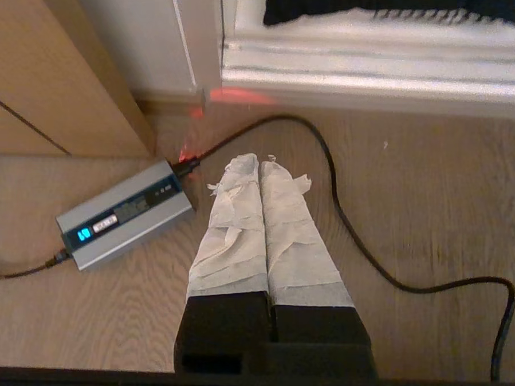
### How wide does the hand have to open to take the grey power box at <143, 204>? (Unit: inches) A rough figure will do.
Approximately 4 in

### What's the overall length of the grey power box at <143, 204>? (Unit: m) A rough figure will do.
Approximately 0.23 m

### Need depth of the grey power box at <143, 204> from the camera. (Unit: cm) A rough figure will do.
Approximately 67 cm

